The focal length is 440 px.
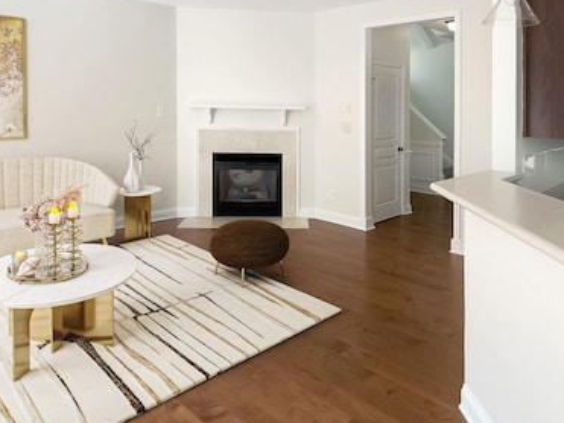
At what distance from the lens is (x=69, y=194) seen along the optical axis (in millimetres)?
2687

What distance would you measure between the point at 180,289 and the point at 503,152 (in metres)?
2.50

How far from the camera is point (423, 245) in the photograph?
15.1ft

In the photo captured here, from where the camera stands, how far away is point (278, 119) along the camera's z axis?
18.7 feet

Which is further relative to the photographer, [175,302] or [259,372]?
[175,302]

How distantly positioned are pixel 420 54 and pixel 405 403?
7.79m

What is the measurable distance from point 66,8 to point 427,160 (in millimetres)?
5682

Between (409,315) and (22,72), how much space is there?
4.31m

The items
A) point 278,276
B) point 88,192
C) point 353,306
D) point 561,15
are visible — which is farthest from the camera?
point 88,192

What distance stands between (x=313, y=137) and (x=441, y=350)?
12.0 ft

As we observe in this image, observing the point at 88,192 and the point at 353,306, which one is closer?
the point at 353,306

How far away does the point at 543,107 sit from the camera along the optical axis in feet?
7.37

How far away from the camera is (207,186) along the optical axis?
578 centimetres

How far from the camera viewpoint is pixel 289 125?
5718mm

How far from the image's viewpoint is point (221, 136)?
570cm

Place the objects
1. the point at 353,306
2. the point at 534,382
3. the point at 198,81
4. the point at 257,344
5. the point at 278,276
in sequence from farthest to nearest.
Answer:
1. the point at 198,81
2. the point at 278,276
3. the point at 353,306
4. the point at 257,344
5. the point at 534,382

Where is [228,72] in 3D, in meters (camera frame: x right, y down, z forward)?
(-0.68, -1.82, 5.63)

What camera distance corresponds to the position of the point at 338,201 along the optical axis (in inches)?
221

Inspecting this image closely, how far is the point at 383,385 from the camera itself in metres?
2.31

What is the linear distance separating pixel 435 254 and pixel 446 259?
0.50 ft

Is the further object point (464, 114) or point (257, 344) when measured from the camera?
point (464, 114)

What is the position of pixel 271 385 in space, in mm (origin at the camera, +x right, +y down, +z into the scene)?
(-49, 883, 2353)

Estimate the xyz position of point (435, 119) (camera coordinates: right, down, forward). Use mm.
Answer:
(3015, -1815, 8381)
